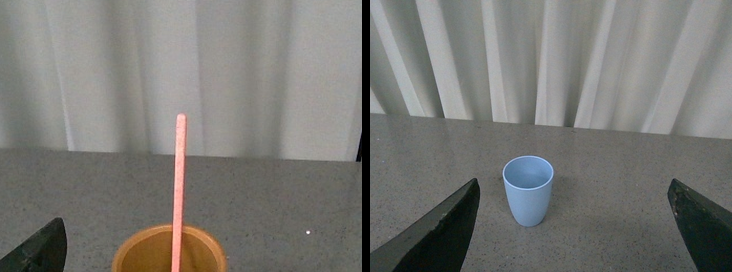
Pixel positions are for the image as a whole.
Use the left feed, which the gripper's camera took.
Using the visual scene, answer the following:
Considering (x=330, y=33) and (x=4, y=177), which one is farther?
(x=4, y=177)

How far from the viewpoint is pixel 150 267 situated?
330 millimetres

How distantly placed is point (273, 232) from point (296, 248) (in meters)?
0.035

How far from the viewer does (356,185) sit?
577 mm

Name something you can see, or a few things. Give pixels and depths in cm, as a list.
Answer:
- chopstick [177, 205]: 31.4 cm

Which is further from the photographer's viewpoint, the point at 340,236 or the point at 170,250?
the point at 340,236

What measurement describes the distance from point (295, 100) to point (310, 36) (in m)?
0.097

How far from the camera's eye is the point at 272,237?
0.495m

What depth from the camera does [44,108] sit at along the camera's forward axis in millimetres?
698

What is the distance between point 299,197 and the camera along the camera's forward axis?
559 mm

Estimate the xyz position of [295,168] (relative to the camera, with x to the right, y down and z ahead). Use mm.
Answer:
(171, 49, 618)

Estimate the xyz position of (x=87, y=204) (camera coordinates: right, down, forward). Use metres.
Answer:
(-0.125, 0.092, 0.565)

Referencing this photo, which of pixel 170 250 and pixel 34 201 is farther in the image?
pixel 34 201

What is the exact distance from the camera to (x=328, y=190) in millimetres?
570

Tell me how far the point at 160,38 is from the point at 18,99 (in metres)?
0.274

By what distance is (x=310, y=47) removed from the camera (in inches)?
21.69

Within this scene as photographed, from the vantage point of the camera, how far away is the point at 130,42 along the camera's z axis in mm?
618

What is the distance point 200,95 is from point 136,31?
5.09 inches
